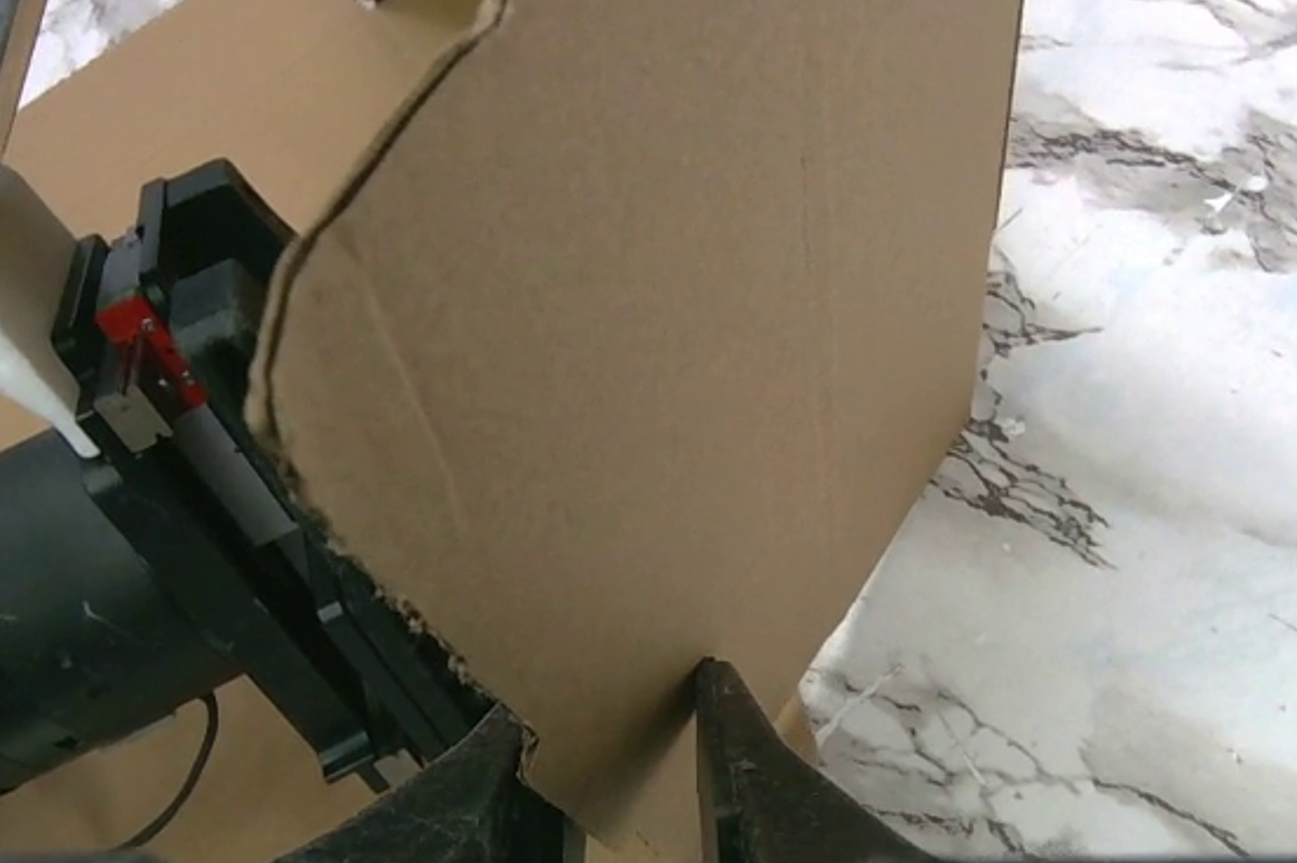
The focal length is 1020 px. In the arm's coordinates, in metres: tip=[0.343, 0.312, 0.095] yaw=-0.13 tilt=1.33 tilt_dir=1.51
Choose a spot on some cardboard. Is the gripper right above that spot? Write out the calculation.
Cardboard: at (549, 134)
Going straight down, the gripper lands at: (757, 793)
Gap right in the picture: about 0.021 m (as if seen from straight overhead; perspective puts the point's pixel left of the landing spot)
Gap up in the picture: about 0.014 m
Picture right, in the arm's axes = (cos(yaw), sin(yaw)) = (cos(-0.13), sin(-0.13)) = (0.992, -0.130)
Picture up, in the arm's axes = (-sin(yaw), cos(yaw)) = (0.130, 0.992)
Move = gap right * picture right + gap up * picture up = 0.021 * (0.992, -0.130) + 0.014 * (0.130, 0.992) = (0.023, 0.011) m
Goal = tip + move = (0.343, 0.312) + (0.023, 0.011) = (0.366, 0.323) m
Length of the move = sqrt(0.023^2 + 0.011^2) = 0.025 m
Lined up (within 0.02 m)? 0.025 >= 0.02, so no
